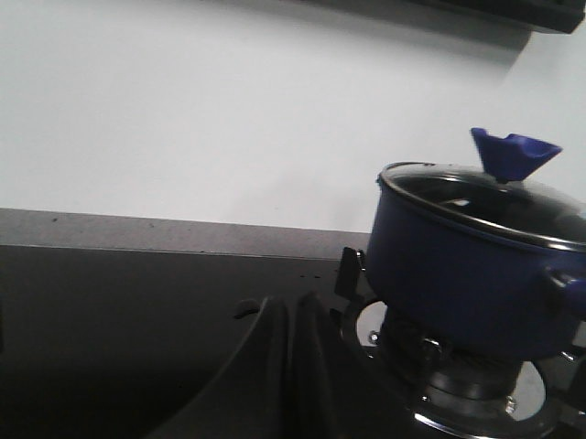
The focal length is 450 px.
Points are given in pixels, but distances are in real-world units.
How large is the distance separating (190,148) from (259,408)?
488 mm

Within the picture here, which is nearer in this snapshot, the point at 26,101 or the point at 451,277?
the point at 451,277

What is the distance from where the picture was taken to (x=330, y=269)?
0.497 metres

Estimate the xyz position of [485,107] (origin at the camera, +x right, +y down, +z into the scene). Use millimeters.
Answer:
(260, -127, 614)

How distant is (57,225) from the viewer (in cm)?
48.7

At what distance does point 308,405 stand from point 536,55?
657 millimetres

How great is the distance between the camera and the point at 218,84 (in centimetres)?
51.4

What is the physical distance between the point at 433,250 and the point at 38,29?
0.425 metres

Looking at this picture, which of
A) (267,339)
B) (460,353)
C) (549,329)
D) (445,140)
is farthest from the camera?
(445,140)

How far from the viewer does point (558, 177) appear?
0.689 metres

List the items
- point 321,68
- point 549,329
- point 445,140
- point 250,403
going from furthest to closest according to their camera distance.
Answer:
point 445,140 → point 321,68 → point 549,329 → point 250,403

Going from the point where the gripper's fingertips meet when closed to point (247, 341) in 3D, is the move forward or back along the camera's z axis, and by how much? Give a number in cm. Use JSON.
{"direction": "back", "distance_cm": 2.9}

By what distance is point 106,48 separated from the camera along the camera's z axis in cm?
47.0

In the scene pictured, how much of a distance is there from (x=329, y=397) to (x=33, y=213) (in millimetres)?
524

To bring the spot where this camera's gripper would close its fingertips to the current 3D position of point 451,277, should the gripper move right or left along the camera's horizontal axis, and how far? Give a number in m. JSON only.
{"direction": "right", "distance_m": 0.098}

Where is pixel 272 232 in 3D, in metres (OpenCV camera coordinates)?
(-0.027, 0.040, 0.574)

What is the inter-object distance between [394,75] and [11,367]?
0.488 m

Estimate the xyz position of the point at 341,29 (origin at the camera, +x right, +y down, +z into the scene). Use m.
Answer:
(0.057, -0.201, 0.530)

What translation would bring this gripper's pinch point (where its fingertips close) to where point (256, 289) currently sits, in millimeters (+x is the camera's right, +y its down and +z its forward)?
(-35, 52, 320)

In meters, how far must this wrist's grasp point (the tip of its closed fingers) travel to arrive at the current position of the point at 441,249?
0.186

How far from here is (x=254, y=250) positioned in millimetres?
517

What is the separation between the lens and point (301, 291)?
0.447 meters

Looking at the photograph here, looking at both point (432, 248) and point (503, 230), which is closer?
point (503, 230)

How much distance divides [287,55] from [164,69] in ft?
0.458

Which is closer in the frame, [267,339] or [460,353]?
[267,339]

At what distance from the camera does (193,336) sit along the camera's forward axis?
0.356m

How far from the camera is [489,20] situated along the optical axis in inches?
21.17
